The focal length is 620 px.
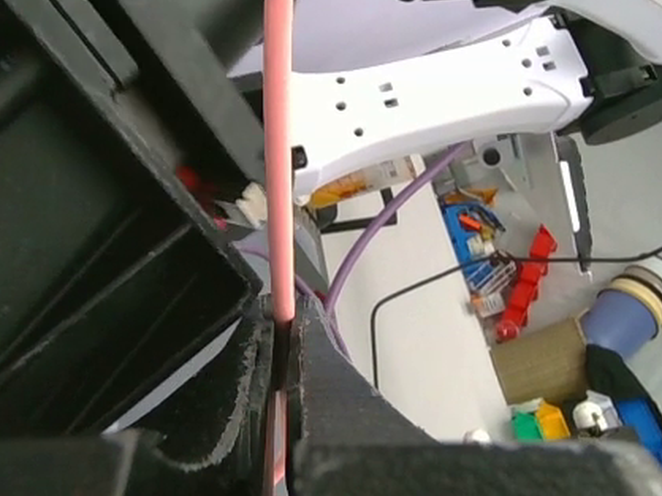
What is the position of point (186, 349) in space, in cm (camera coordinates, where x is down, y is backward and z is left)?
(2.1, -13.3, 3.1)

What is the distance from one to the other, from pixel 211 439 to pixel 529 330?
2.56 metres

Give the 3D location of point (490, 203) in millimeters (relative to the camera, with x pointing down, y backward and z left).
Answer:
(-204, -2810, -724)

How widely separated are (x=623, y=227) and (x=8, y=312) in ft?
9.18

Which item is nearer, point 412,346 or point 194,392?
point 194,392

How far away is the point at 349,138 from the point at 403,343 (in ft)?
6.89

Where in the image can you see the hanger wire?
(279,135)

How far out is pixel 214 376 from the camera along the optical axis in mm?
98

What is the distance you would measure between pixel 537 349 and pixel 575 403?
0.716ft

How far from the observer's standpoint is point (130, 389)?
13.2 cm

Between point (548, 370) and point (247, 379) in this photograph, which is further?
point (548, 370)

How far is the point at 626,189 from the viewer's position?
8.747ft

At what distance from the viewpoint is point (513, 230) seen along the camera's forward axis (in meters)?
2.72

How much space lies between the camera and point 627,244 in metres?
2.56

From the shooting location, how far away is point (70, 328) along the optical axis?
0.12 metres

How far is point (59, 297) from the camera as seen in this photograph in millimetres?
117

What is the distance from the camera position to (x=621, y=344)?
220.2cm

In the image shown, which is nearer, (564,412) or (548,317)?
(564,412)
